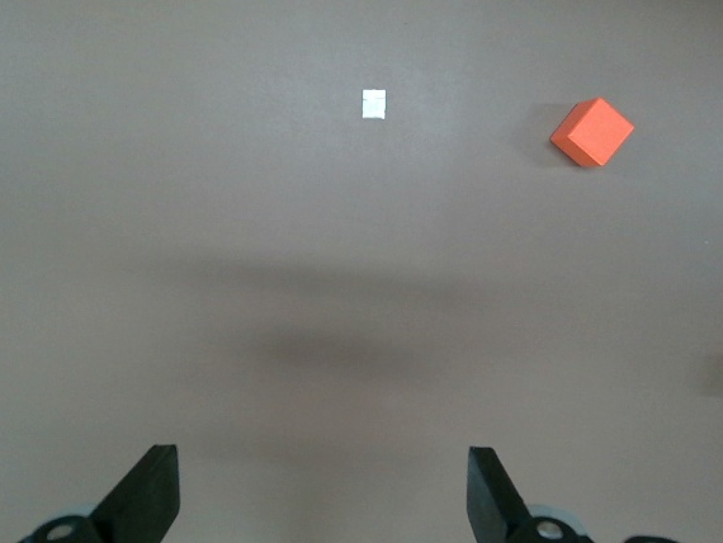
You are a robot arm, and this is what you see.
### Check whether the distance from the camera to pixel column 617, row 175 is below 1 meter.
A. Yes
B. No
A

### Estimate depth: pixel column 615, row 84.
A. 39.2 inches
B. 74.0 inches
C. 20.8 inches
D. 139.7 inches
C

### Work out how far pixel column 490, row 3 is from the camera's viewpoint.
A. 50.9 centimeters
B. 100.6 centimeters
A

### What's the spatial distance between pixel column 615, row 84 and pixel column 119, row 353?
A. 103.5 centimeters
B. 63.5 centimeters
B

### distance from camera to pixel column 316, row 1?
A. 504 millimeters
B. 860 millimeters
A

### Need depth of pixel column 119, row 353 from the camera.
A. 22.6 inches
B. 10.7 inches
A

